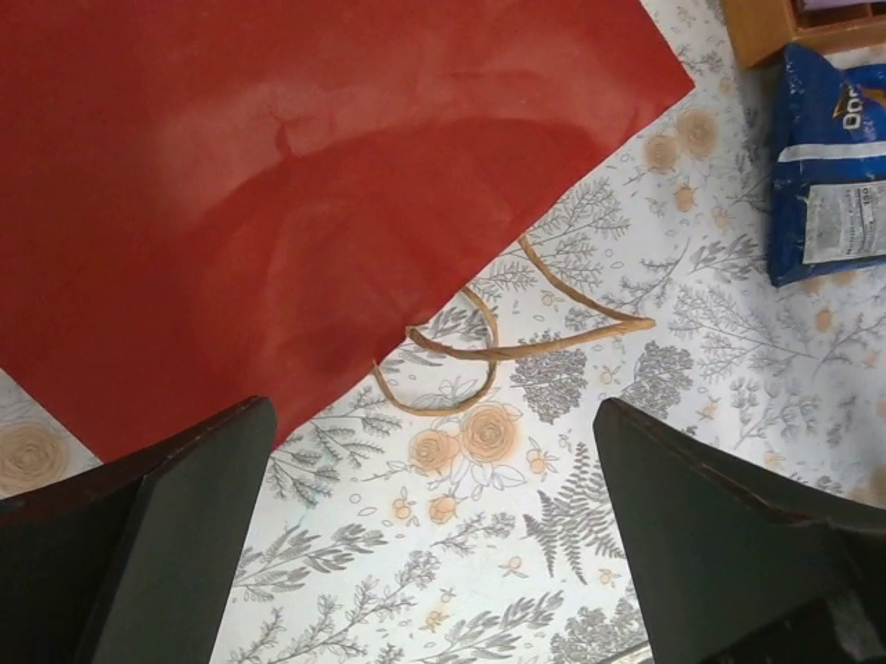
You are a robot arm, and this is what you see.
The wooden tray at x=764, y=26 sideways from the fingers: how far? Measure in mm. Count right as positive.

249

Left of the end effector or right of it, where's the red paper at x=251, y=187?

left

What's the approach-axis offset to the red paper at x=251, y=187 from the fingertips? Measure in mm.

93

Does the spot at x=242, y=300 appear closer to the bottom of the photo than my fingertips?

no

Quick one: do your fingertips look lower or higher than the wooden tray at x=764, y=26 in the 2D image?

lower

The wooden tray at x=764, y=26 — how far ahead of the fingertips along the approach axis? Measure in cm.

36.2

